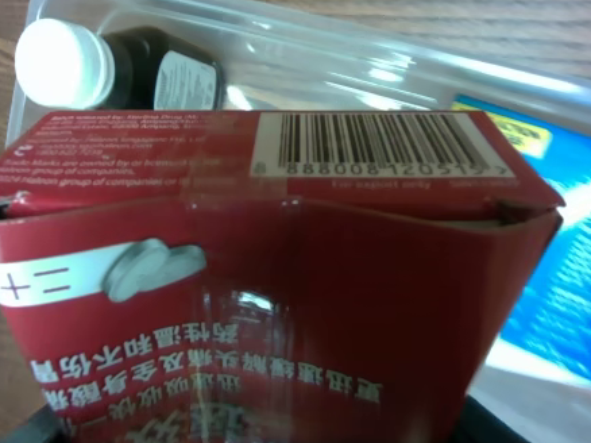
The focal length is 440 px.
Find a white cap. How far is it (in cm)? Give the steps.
Pixel: (64, 54)
Opposite edges: (15, 64), (114, 64)
Size in the image = 114 - 15 = 99 px
True size ~ 3.4 cm
Distance = focal length * true size / size in the image = 440 * 3.4 / 99 = 15.1 cm
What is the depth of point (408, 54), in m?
0.224
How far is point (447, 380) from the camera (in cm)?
5.9
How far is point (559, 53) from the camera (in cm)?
20.4
